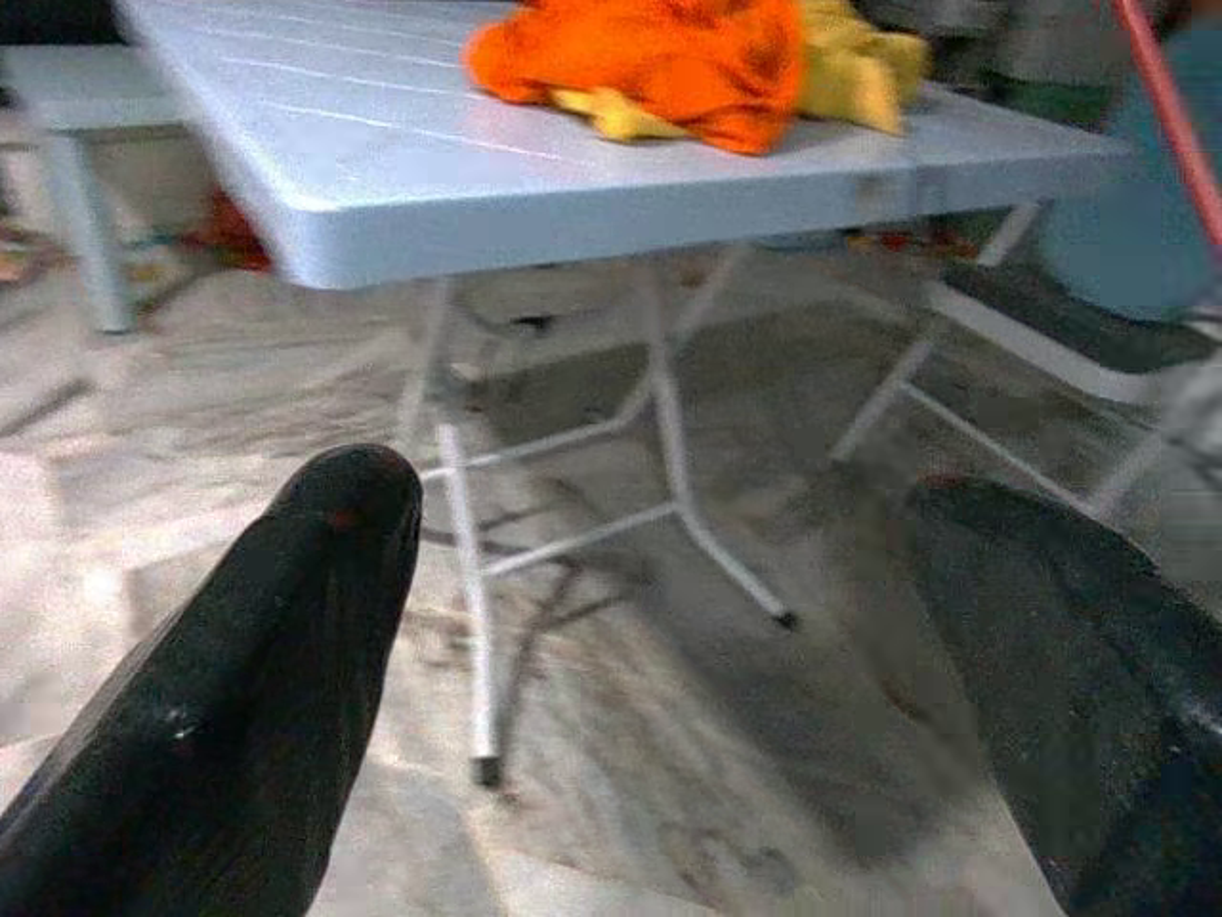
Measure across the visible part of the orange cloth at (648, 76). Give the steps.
Real size ~ 23.0 cm
Endpoints: (474, 76), (802, 76)
Apparent size = 802 - 474 = 328 px
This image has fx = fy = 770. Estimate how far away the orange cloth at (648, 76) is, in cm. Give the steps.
Depth = focal length * real size / apparent size = 770 * 23.0 / 328 = 54.0 cm
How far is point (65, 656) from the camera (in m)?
0.963
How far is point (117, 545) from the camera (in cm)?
111.6
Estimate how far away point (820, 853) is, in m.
0.873
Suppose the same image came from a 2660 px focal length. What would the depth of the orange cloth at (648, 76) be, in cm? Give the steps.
Depth = focal length * real size / apparent size = 2660 * 23.0 / 328 = 186.5 cm
